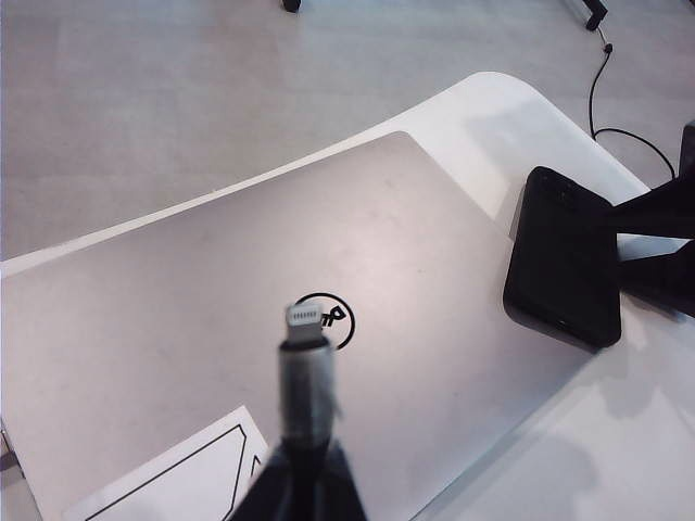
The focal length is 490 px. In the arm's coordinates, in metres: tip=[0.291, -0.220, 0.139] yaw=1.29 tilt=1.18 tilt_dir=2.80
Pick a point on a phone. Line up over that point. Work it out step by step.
Phone: at (560, 287)
Where the gripper would land: below the picture
Error right in the picture: about 0.173 m
Error up in the picture: about 0.172 m
Picture right, in the arm's axes = (cos(yaw), sin(yaw)) = (cos(1.29), sin(1.29)) = (0.277, 0.961)
Picture up, in the arm's axes = (-sin(yaw), cos(yaw)) = (-0.961, 0.277)
Move = error right * picture right + error up * picture up = 0.173 * (0.277, 0.961) + 0.172 * (-0.961, 0.277) = (-0.117, 0.214) m
New position = tip + move = (0.291, -0.220) + (-0.117, 0.214) = (0.174, -0.006) m
Length of the move = sqrt((-0.117)^2 + 0.214^2) = 0.244 m
Lined up before moving (within 0.02 m)? 0.244 >= 0.02, so no
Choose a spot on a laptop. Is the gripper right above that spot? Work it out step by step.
Laptop: at (141, 335)
Where the gripper would land: below the picture
Error right in the picture: about -0.087 m
Error up in the picture: about 0.105 m
Picture right, in the arm's axes = (cos(yaw), sin(yaw)) = (cos(1.29), sin(1.29)) = (0.277, 0.961)
Picture up, in the arm's axes = (-sin(yaw), cos(yaw)) = (-0.961, 0.277)
Move = error right * picture right + error up * picture up = -0.087 * (0.277, 0.961) + 0.105 * (-0.961, 0.277) = (-0.125, -0.055) m
New position = tip + move = (0.291, -0.220) + (-0.125, -0.055) = (0.166, -0.275) m
Length of the move = sqrt((-0.125)^2 + (-0.055)^2) = 0.137 m
Lined up (within 0.02 m)? 0.137 >= 0.02, so no
